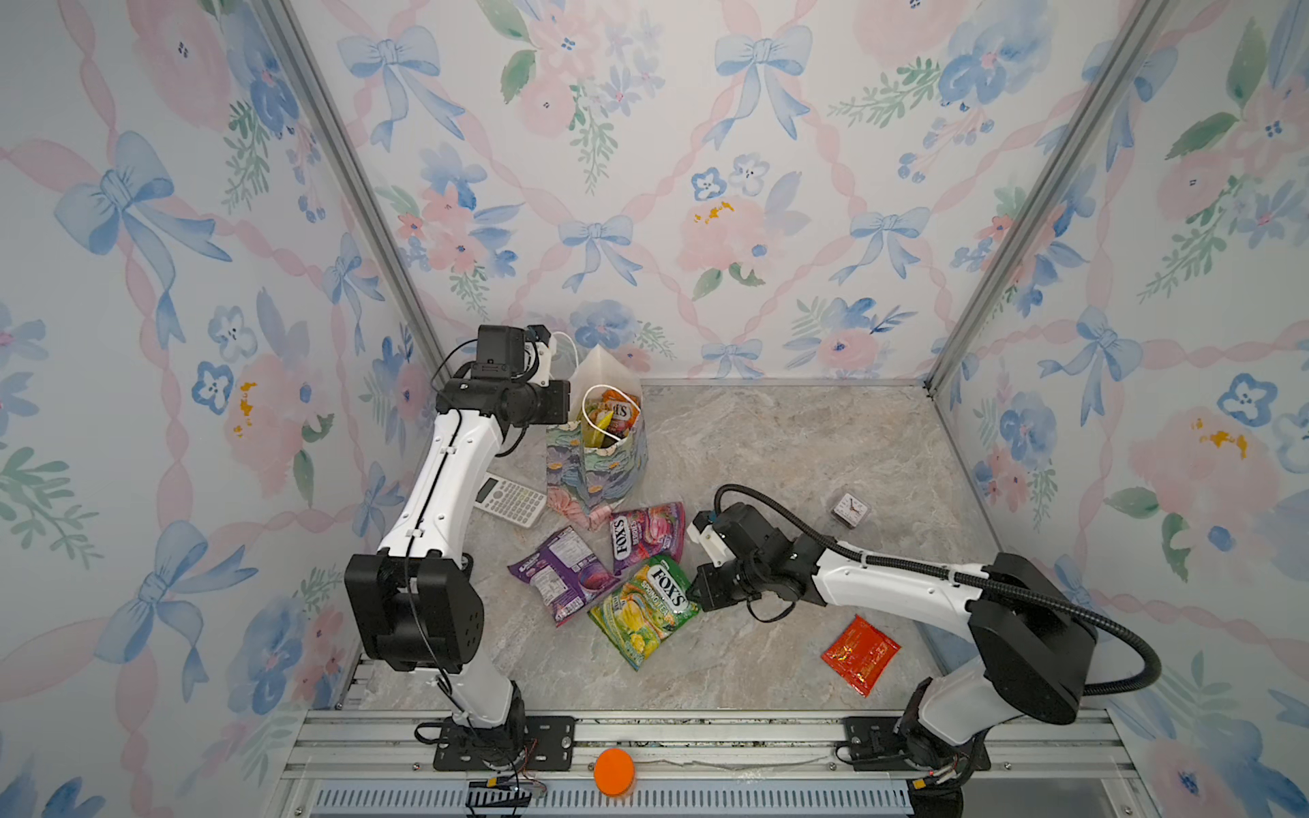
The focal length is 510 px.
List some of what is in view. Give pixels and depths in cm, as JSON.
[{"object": "purple snack packet", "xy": [565, 572], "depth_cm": 89.1}, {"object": "white calculator", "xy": [520, 504], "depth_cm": 100.1}]
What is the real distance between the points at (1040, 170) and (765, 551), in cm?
83.2
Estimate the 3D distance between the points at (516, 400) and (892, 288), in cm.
84.1
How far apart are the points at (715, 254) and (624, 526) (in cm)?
56.4
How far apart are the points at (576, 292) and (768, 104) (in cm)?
49.7
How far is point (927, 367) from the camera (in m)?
1.242
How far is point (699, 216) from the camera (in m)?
0.957
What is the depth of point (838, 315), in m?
1.127
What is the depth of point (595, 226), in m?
0.973
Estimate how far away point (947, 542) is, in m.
0.966
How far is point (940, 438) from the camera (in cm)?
113.1
